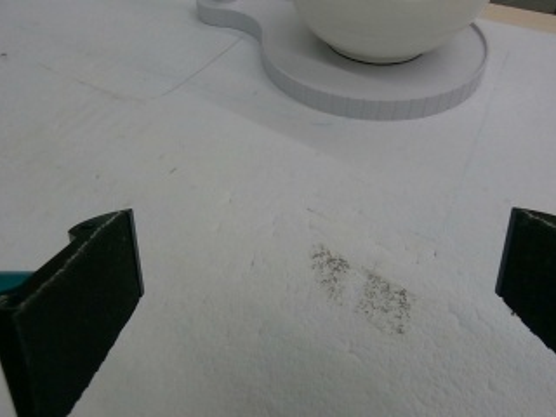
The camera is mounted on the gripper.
<question>Where along the depth axis is the white bowl at pixel (386, 23), counting from the camera?</question>
<answer>roughly 21.6 cm</answer>
<question>Which has the lower depth value, the spot at pixel (66, 181) or the spot at pixel (235, 258)?</question>
<answer>the spot at pixel (235, 258)</answer>
<question>Which of the spot at pixel (527, 282) and the spot at pixel (204, 254) is the camera farther from?</question>
<answer>the spot at pixel (204, 254)</answer>
